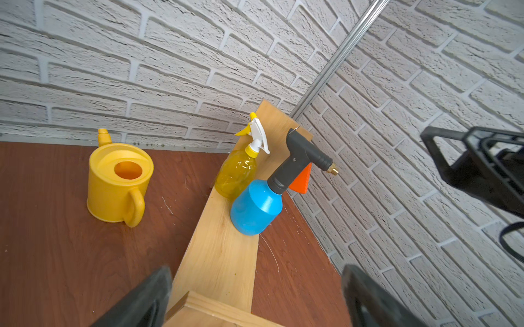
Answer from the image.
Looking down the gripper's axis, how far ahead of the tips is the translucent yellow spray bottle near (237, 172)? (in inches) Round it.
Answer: about 13 inches
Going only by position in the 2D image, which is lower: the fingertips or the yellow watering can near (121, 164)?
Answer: the fingertips
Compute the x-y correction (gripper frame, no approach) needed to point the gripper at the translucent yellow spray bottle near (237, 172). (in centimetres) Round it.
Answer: left: 5 centimetres, then down: 12 centimetres
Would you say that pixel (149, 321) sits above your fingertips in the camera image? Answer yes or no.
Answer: no
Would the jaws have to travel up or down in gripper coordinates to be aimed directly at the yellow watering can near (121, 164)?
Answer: down
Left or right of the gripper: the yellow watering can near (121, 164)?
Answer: left
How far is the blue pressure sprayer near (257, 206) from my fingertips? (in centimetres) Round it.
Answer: about 29 centimetres
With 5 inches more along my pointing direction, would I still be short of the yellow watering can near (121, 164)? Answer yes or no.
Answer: yes
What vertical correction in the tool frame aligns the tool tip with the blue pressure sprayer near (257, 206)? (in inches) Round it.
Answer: down: 6 inches
